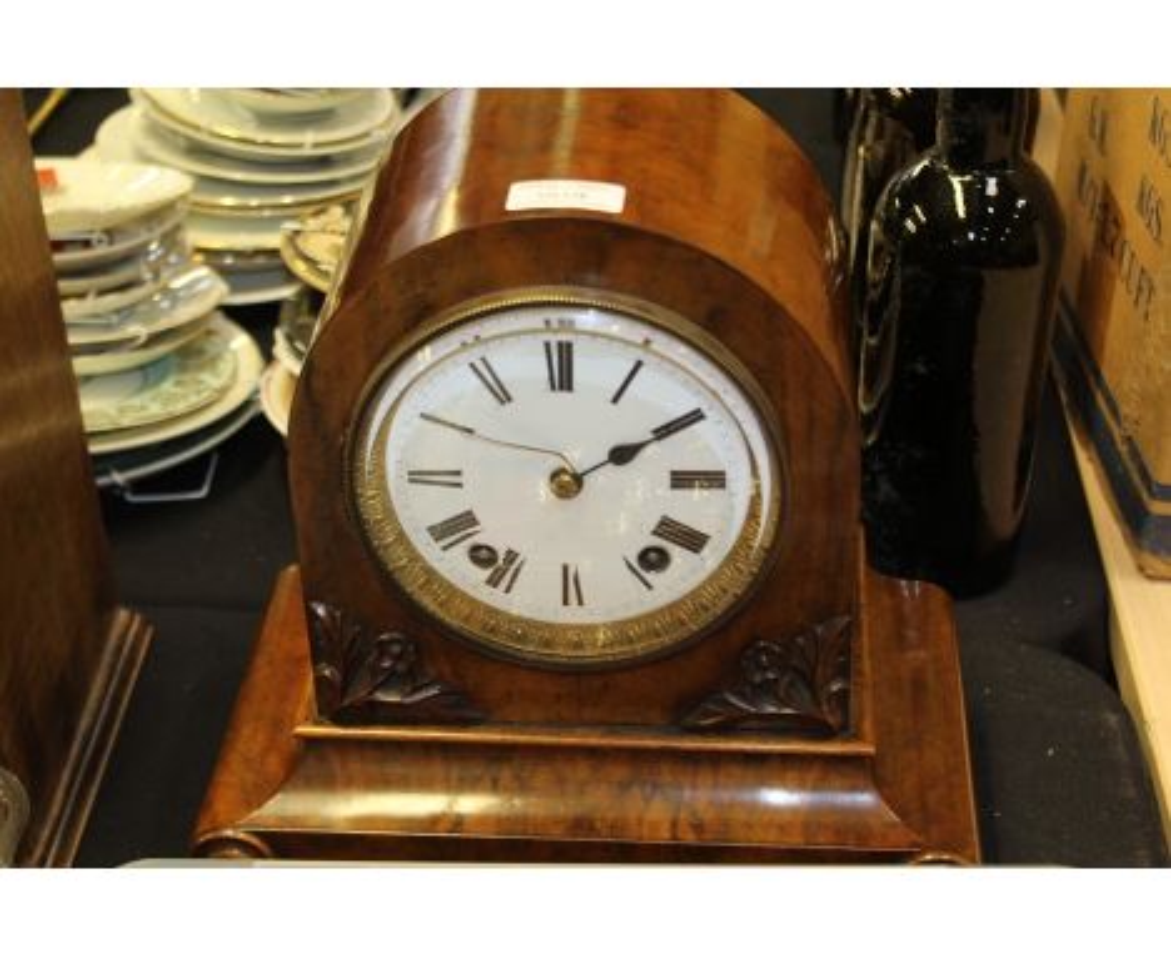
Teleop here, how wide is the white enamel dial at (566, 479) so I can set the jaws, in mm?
~162 mm
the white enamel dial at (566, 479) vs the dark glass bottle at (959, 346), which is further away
The dark glass bottle
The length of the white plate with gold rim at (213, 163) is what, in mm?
~168 mm
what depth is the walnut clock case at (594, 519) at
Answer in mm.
~1023 mm
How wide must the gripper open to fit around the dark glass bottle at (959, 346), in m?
~0.083 m
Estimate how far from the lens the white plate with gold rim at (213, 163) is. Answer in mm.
~1596 mm
